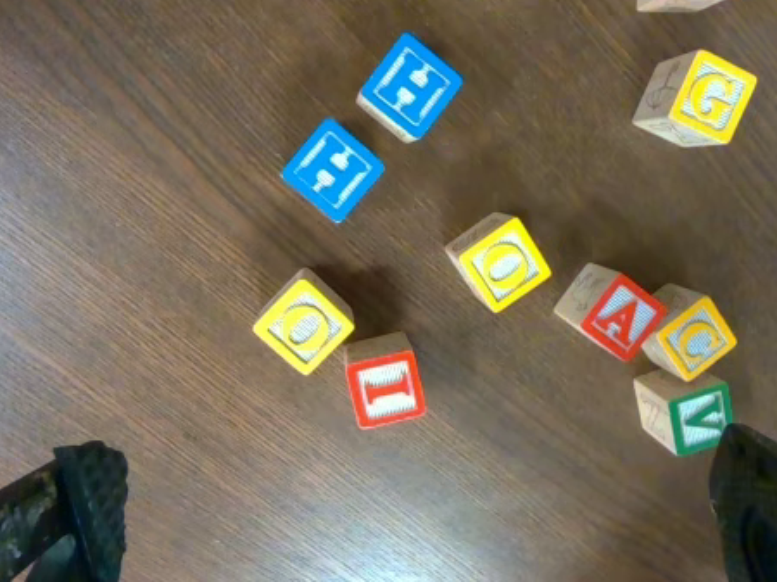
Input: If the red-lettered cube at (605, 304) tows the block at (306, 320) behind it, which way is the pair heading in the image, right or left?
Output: Right
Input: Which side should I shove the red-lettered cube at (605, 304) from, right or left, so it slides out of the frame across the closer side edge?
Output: Left
